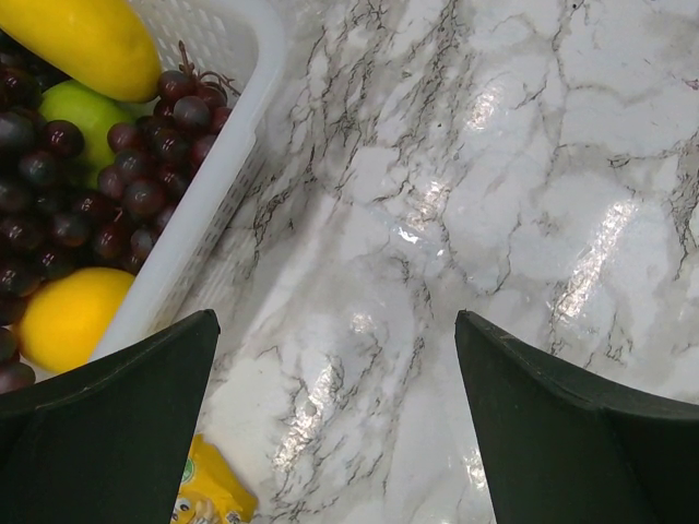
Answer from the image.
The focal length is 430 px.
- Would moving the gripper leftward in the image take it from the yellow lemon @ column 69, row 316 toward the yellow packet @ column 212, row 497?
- No.
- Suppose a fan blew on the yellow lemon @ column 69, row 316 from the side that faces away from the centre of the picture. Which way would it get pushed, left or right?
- Right.
